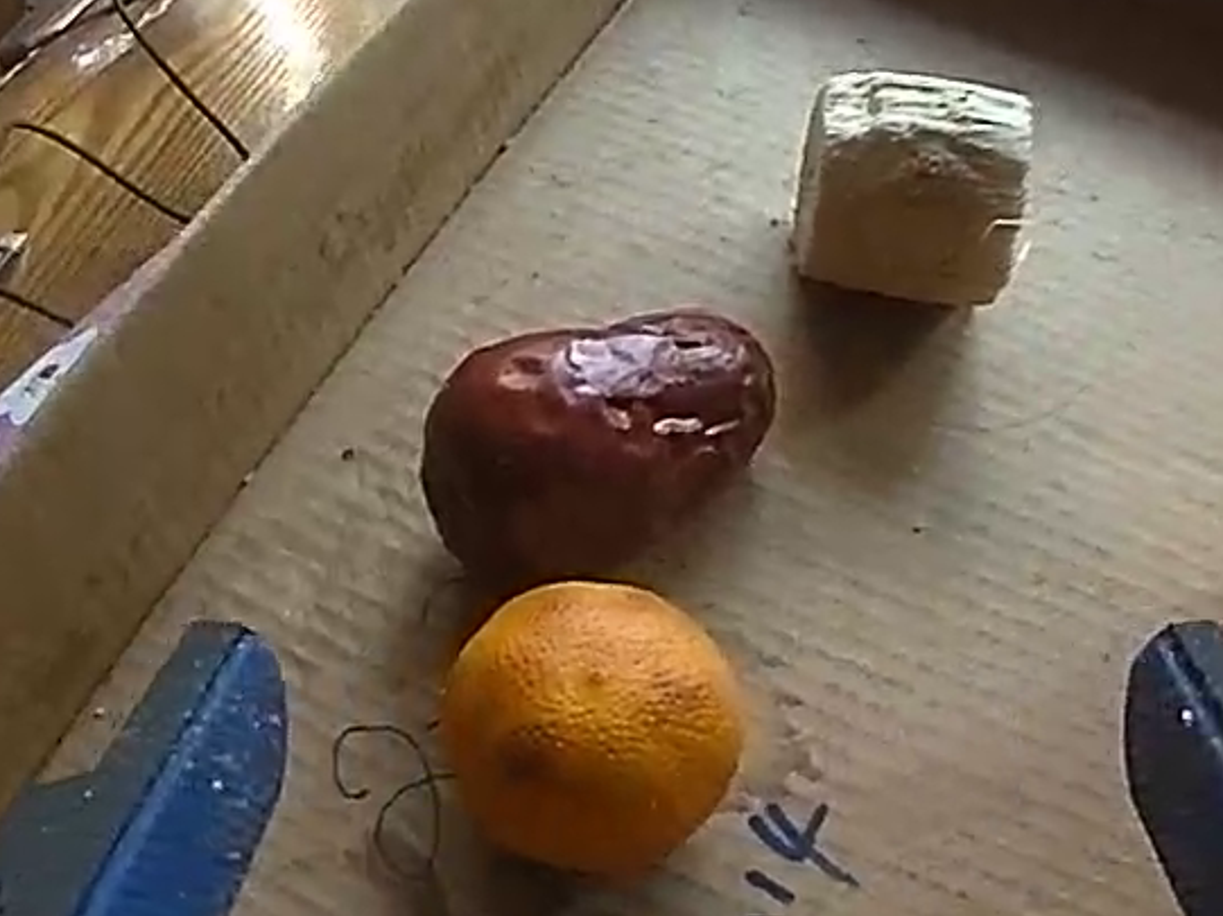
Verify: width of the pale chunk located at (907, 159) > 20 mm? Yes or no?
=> Yes.
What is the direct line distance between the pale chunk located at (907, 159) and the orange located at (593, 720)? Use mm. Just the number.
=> 89
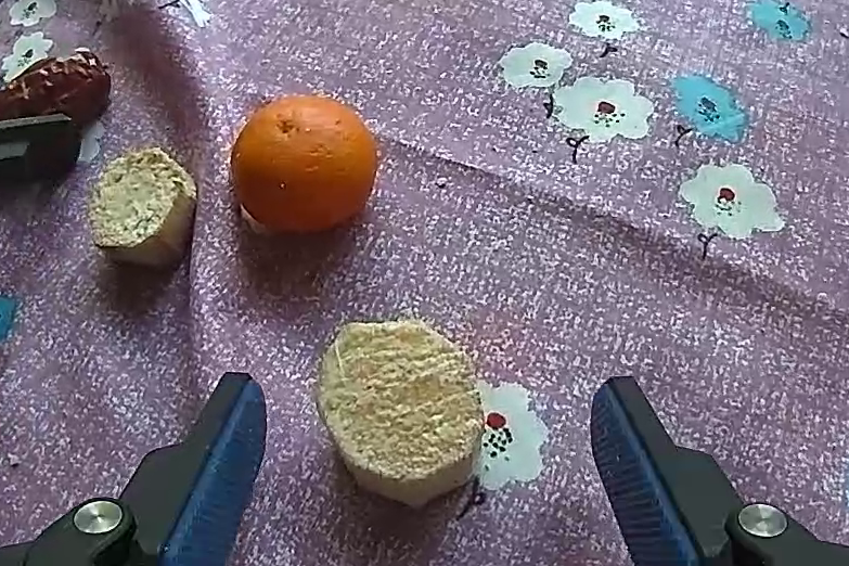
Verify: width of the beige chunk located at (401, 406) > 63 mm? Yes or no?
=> No.
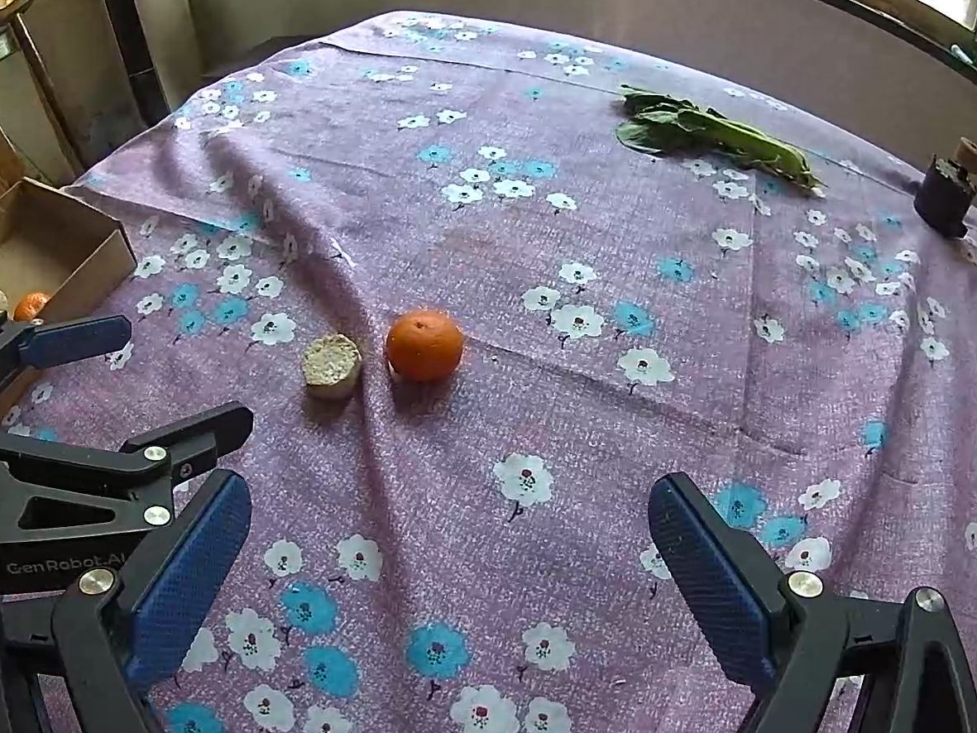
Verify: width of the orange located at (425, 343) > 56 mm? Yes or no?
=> No.
